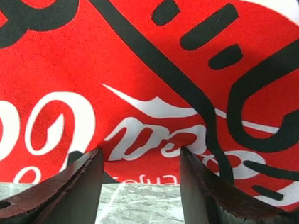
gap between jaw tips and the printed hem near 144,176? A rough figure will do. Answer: The gap from the gripper tips to the printed hem near 144,176 is around 13 mm.
